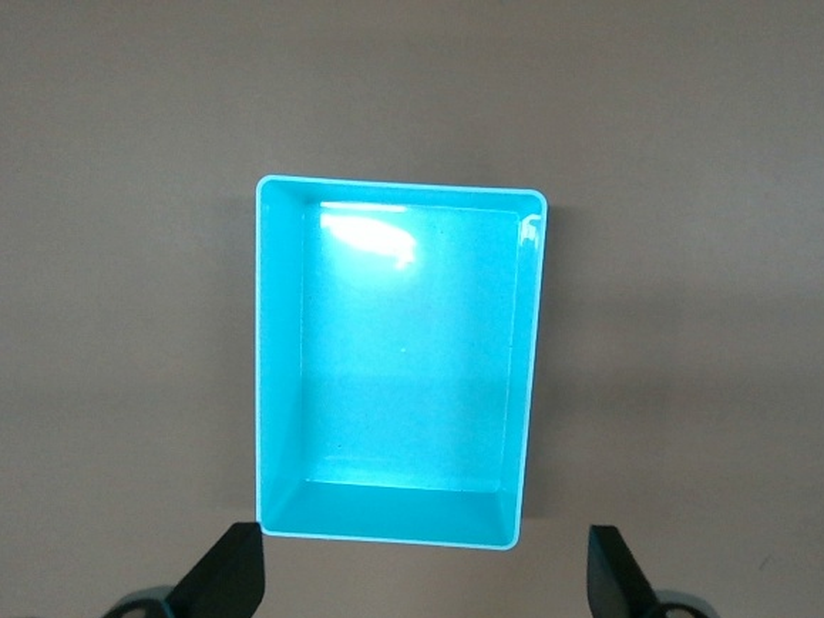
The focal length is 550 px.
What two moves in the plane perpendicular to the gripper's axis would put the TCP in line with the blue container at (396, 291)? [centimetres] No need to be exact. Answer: Left: 6 centimeters, then up: 8 centimeters
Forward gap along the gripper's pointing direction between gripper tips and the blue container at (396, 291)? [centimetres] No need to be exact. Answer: 41 centimeters
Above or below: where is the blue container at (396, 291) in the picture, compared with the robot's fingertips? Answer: Above
